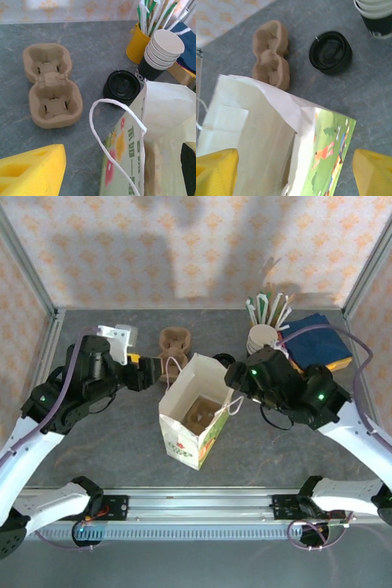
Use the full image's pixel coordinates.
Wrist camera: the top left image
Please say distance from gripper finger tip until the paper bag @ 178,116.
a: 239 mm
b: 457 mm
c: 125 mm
a

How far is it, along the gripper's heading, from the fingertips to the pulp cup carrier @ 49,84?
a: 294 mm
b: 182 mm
a

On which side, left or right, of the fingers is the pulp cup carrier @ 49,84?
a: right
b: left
b

